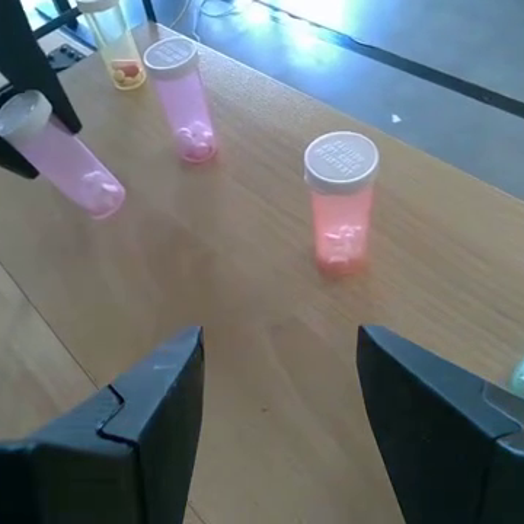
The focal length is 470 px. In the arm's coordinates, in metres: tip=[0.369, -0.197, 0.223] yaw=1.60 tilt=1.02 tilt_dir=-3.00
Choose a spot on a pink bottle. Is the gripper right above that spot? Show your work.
Pink bottle: pixel (67, 163)
Where the gripper would land: (313, 446)
Error right in the picture ~ -0.097 m
Error up in the picture ~ 0.112 m
Picture right, in the arm's axes = (cos(yaw), sin(yaw)) = (cos(1.60), sin(1.60)) = (-0.029, 1.000)
Picture up, in the arm's axes = (-sin(yaw), cos(yaw)) = (-1.000, -0.029)
Move = error right * picture right + error up * picture up = -0.097 * (-0.029, 1.000) + 0.112 * (-1.000, -0.029) = (-0.109, -0.100) m
Target = tip + move = (0.369, -0.197) + (-0.109, -0.100) = (0.260, -0.297) m
Length of the move = sqrt((-0.109)**2 + (-0.100)**2) = 0.148 m
Lined up (within 0.02 m)? 0.148 >= 0.02, so no
